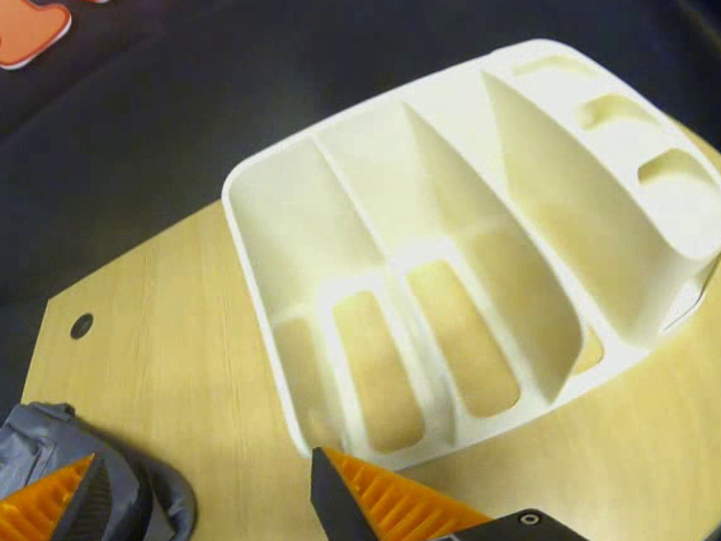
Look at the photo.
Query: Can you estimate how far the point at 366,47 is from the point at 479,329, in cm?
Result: 42.7 cm
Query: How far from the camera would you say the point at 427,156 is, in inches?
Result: 13.1 in
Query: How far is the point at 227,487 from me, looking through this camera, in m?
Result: 0.316 m
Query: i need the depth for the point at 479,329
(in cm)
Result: 35.1 cm
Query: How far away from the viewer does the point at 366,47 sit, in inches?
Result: 19.5 in
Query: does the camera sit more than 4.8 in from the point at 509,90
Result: yes
